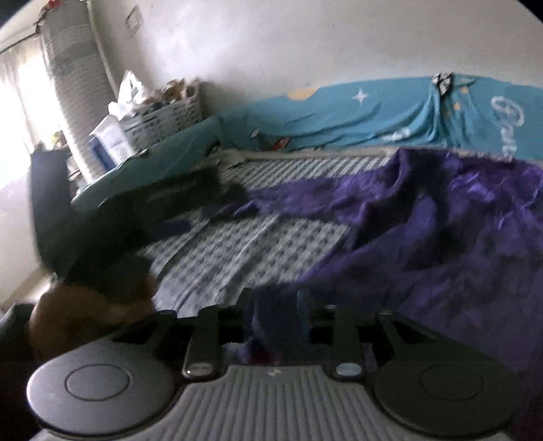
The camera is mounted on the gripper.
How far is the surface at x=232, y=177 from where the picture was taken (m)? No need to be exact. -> 0.66 metres
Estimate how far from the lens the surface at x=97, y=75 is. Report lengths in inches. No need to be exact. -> 40 inches
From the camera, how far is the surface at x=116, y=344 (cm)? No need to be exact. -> 6 centimetres
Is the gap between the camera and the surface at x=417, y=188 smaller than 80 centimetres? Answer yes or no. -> yes
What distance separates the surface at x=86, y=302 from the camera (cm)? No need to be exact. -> 13 centimetres
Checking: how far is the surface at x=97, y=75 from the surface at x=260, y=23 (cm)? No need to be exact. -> 115 centimetres
